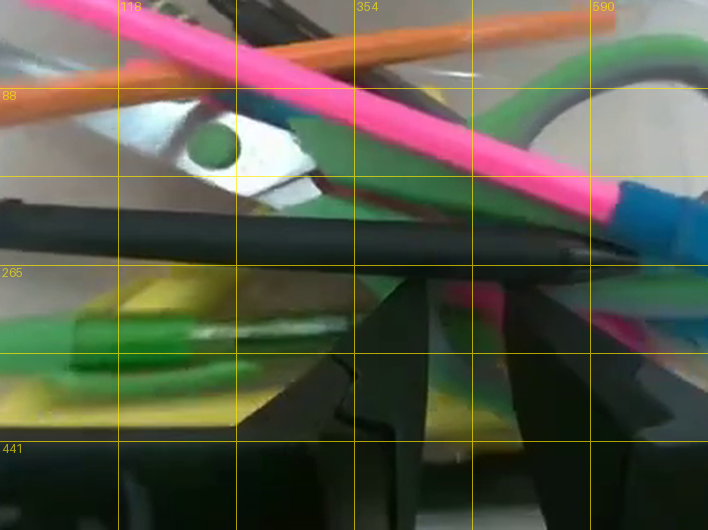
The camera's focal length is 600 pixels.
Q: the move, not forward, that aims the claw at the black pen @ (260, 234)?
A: left 3.7 cm / up 1.2 cm
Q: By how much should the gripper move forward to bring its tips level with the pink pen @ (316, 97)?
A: 1.5 cm
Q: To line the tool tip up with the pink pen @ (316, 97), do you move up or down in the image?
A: up
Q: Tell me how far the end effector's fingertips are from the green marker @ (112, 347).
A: 6.6 cm
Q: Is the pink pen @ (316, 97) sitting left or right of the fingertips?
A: left
